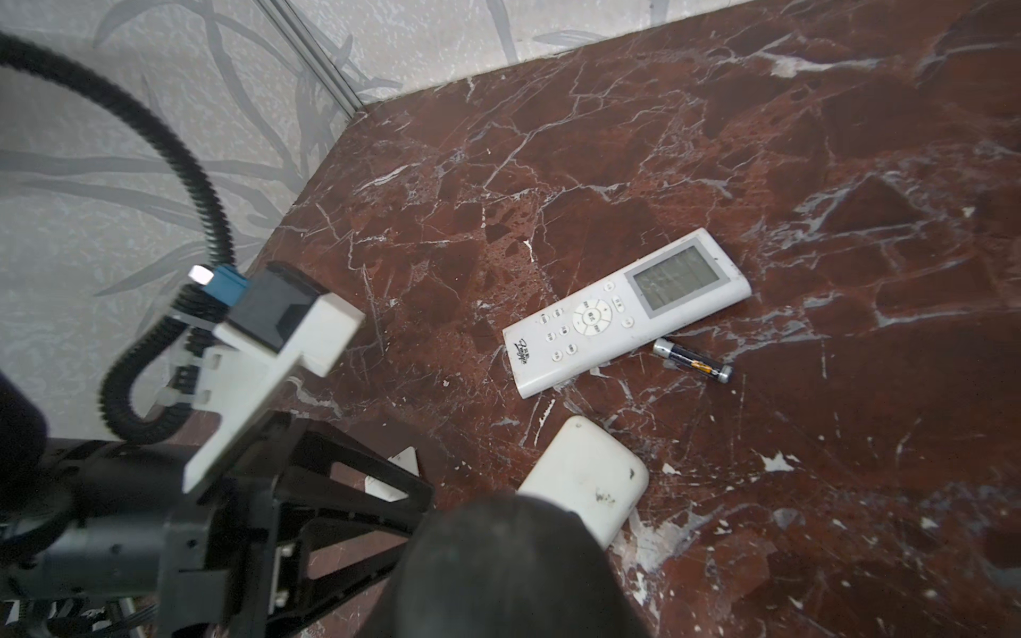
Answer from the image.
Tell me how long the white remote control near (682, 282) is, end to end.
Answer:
about 6.0 inches
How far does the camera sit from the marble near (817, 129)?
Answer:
about 10.0 inches
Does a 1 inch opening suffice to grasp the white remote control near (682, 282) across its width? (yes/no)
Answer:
no
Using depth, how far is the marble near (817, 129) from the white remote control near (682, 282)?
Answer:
about 6.0 inches
